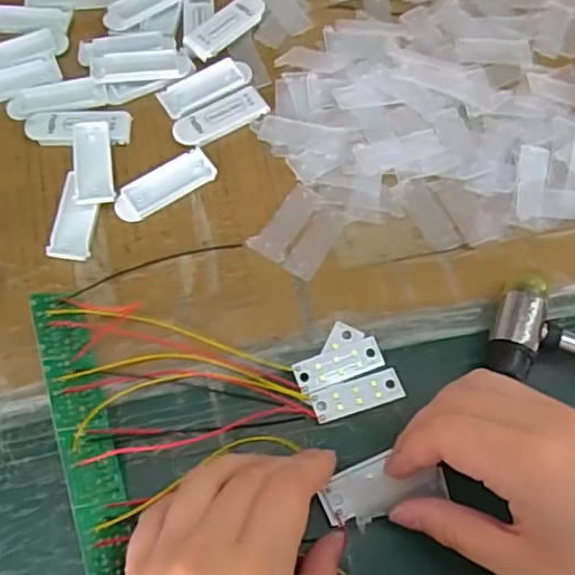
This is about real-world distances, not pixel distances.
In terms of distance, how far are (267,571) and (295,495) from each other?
0.106 ft

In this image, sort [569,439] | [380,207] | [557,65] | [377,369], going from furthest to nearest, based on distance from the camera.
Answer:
[557,65] → [380,207] → [377,369] → [569,439]

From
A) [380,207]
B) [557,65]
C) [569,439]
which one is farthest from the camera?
[557,65]

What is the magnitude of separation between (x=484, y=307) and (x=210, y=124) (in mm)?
185

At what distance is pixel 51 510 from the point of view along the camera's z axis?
29.0 centimetres

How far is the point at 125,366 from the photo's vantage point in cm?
31.8

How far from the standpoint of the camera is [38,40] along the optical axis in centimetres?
40.1

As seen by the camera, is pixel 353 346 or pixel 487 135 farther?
pixel 487 135

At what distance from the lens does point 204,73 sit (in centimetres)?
39.0

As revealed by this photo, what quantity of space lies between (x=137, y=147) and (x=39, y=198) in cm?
6.1

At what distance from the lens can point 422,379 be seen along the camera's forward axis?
32.7 cm

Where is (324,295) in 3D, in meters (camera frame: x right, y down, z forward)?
(0.020, 0.004, 0.343)

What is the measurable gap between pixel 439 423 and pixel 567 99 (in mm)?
245

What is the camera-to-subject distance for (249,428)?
313mm

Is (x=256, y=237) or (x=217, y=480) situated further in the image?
(x=256, y=237)

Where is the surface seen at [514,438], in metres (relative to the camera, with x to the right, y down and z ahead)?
(0.082, 0.055, 0.234)

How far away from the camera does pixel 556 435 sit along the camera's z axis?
233 millimetres

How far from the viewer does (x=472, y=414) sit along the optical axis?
253 mm

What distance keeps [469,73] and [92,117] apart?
22.5cm

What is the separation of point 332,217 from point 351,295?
0.05m

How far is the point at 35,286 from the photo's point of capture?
1.101ft

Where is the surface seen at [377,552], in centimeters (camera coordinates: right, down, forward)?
(4.2, 12.2, 29.6)

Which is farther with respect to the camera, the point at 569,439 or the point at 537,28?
the point at 537,28
